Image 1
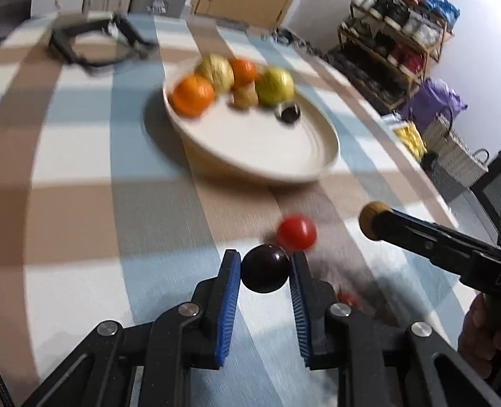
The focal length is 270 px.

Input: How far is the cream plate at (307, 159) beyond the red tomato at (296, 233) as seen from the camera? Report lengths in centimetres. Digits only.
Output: 10
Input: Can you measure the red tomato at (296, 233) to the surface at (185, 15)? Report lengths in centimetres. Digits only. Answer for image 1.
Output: 232
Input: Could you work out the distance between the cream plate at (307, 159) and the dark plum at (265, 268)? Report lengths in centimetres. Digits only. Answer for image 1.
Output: 19
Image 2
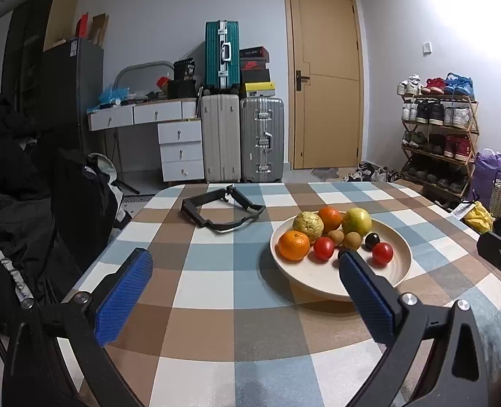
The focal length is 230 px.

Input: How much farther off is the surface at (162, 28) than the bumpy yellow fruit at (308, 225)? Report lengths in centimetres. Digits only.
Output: 133
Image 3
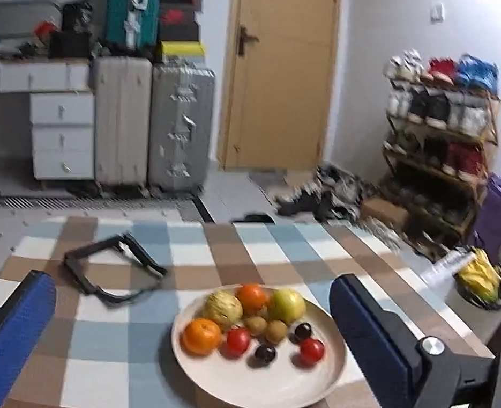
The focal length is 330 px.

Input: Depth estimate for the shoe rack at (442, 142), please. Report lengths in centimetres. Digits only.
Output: 157
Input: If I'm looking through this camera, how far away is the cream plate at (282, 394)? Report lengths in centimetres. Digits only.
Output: 31
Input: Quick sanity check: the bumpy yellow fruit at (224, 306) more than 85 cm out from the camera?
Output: No
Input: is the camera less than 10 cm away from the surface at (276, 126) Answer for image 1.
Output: No
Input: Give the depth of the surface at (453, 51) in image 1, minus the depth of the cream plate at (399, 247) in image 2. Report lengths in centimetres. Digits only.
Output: 87
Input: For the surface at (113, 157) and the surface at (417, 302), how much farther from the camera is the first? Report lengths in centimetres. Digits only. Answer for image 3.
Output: 121
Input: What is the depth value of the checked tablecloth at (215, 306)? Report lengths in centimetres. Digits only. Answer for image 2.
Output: 22
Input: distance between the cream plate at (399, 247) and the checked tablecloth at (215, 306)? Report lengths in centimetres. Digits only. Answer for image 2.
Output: 26
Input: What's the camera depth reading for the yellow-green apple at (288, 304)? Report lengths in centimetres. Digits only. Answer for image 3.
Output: 39
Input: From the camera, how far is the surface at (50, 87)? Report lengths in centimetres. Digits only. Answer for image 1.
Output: 21
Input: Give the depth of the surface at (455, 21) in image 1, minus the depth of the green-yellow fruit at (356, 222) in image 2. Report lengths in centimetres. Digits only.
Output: 66
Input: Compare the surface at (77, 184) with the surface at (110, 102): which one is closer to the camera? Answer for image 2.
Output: surface at (77, 184)
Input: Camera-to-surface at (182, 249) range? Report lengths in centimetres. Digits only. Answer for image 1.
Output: 18
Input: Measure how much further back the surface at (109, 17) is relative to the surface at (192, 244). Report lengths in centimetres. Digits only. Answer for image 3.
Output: 86
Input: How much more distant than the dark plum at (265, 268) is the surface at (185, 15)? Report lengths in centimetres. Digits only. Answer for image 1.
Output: 167
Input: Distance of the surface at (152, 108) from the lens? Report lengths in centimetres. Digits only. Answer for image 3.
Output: 169
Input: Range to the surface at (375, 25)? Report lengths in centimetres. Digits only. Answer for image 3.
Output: 216
